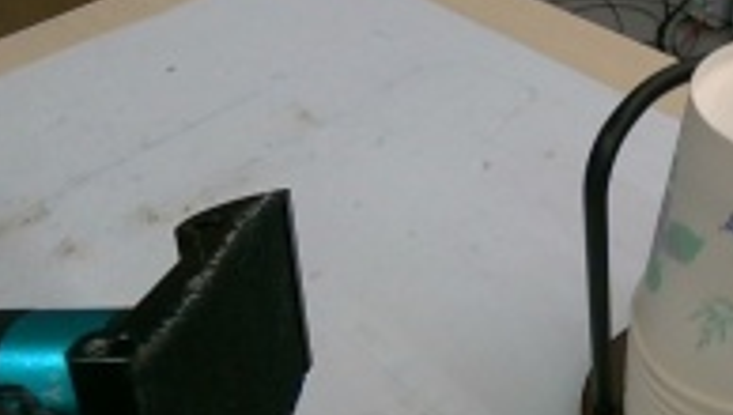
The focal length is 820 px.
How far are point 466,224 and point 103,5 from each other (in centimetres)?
36.9

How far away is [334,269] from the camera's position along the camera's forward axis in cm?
36.5

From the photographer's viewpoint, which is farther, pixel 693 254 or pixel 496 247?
pixel 496 247

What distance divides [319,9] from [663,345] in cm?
38.7

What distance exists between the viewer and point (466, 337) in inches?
12.66

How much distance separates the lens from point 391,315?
338mm

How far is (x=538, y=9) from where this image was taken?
54.9cm

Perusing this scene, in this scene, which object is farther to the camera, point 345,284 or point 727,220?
point 345,284

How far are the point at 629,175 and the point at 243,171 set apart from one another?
0.622 feet

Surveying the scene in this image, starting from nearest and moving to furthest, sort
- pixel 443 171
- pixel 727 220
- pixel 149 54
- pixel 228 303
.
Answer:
pixel 228 303 < pixel 727 220 < pixel 443 171 < pixel 149 54

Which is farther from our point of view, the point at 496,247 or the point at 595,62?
the point at 595,62

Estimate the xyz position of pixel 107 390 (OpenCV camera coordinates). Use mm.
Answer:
(-21, 16, 74)

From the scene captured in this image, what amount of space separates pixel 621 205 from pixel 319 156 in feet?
0.506

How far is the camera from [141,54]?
533 mm

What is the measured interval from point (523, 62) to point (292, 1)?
17.1 centimetres

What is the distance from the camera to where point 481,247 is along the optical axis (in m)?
0.360

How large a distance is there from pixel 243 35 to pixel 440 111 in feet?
0.505

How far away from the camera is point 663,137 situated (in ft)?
1.301

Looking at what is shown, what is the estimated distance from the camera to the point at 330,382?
318 millimetres

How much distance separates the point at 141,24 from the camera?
1.849ft

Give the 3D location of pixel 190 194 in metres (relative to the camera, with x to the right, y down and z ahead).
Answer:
(-0.082, -0.005, 0.422)

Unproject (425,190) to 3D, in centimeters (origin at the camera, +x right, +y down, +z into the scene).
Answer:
(2.9, -0.8, 39.7)

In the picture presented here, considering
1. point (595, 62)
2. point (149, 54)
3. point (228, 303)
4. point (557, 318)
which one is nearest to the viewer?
point (228, 303)
